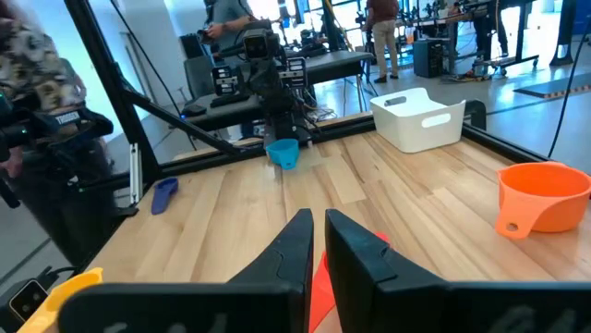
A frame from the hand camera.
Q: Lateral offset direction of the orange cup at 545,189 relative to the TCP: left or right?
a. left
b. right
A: b
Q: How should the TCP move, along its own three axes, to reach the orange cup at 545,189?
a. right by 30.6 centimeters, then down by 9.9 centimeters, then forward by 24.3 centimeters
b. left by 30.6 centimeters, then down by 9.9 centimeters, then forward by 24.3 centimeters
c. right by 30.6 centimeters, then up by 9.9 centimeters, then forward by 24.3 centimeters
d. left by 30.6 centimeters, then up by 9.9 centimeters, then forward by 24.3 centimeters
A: a
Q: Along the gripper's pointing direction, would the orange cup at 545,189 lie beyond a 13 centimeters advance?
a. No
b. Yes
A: b
